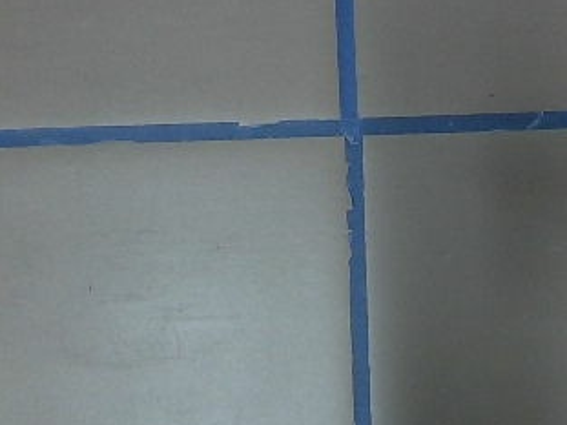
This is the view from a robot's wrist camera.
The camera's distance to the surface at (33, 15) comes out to 496 mm.
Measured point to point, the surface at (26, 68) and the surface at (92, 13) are 48 mm apart.
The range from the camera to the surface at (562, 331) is 466 mm.
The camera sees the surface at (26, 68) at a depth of 497 mm.
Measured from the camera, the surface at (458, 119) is 470 mm away.
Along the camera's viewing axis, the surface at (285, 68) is 481 mm out.
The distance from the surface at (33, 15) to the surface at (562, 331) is 346 mm.
